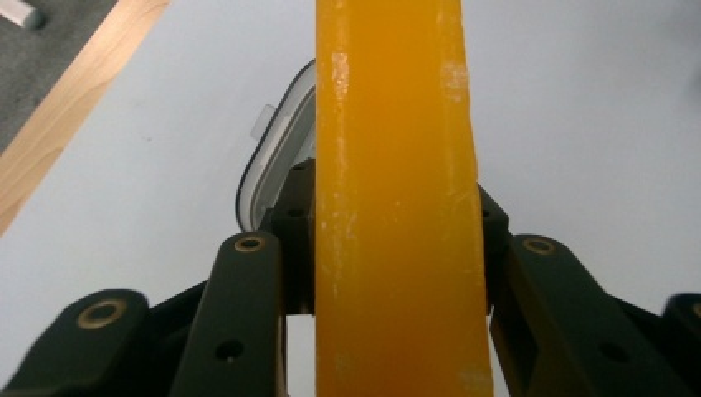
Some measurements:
### Kindly provide the distance between the point at (66, 143) and the point at (70, 351). [cm] A rough figure will do.
Just about 31 cm.

### Kindly provide the distance between the point at (280, 60) and the point at (615, 243). [cm] A rough figure will do.
Just about 27 cm.

### Kindly provide the distance between the point at (379, 93) and the point at (38, 275). [cm] A rough figure will do.
Just about 30 cm.

### Between the point at (379, 93) and the point at (615, 243), which is further from where the shot was taken?
The point at (615, 243) is the farther one.

### Give the depth of the point at (280, 60) relative to the camera. [cm] A rough figure will do.
I'd say 27 cm.

### What is the depth value of the point at (66, 143)? [cm] A rough figure will do.
It's about 29 cm away.

